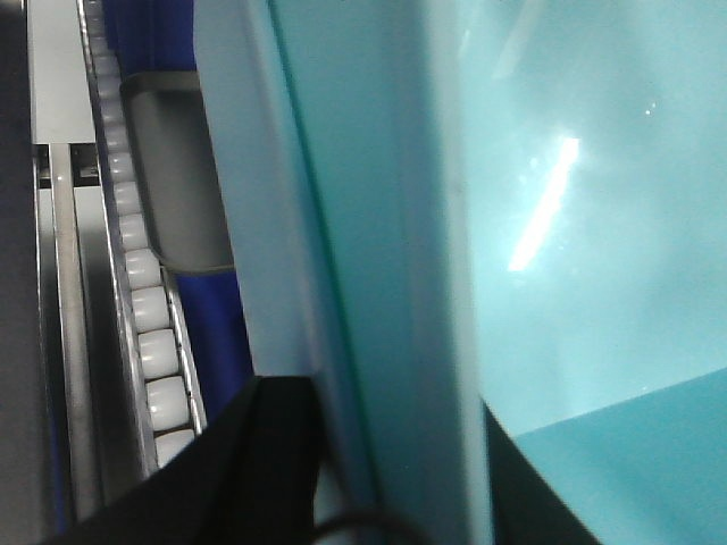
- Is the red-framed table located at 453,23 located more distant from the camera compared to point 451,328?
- I'd need a view that shows the red-framed table, and this one doesn't.
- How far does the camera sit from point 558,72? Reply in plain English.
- That's 193 mm.
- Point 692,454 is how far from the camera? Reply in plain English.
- 197 mm from the camera.
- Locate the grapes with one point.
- I don't see the grapes anywhere in the frame.
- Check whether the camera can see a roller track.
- Yes.
